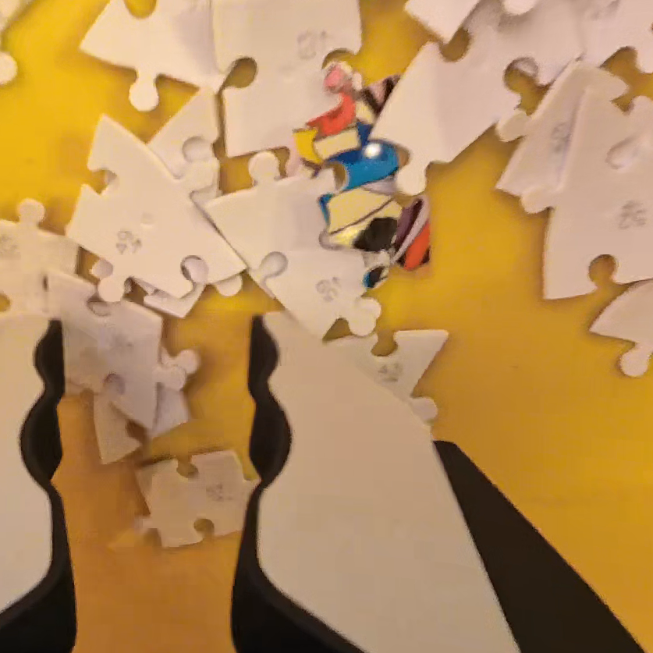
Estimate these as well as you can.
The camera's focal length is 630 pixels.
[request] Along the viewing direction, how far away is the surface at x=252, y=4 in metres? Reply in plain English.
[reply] It's roughly 0.115 metres from the lens.
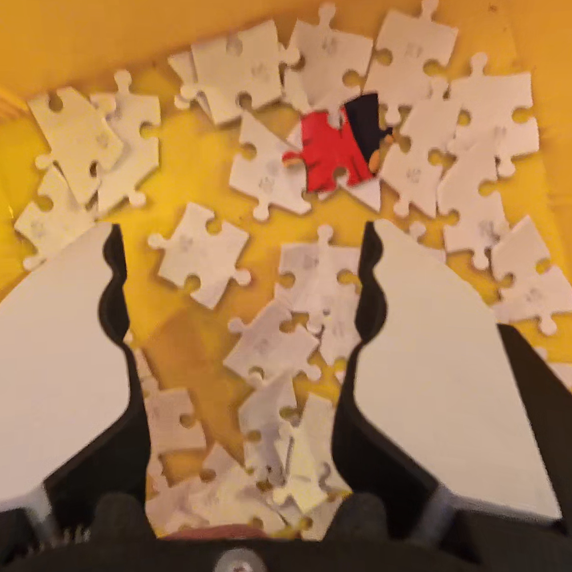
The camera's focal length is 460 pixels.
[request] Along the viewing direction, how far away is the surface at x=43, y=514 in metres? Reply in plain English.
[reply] It's roughly 0.060 metres from the lens.
